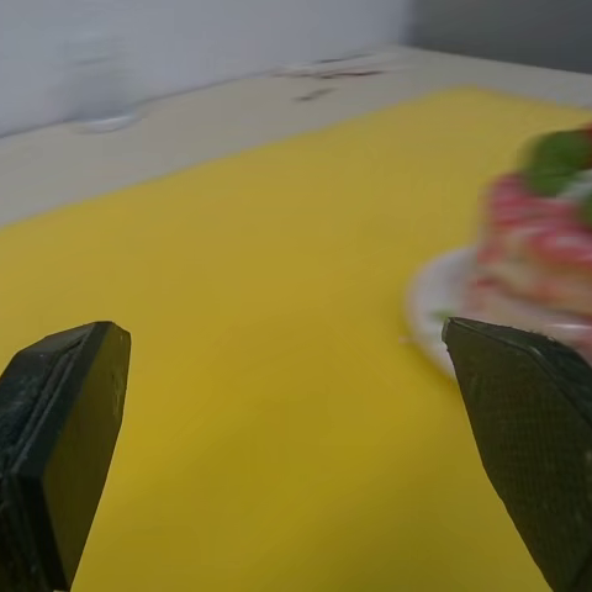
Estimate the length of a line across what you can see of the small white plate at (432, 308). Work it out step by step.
Physical size: about 2.2 cm
Opposite edges: (407, 304), (458, 312)
Size in pixels = sqrt((458 - 407)^2 + (312 - 304)^2) = 52 px
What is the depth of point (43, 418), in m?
0.062
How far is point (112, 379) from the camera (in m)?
0.087
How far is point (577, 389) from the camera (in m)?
0.065
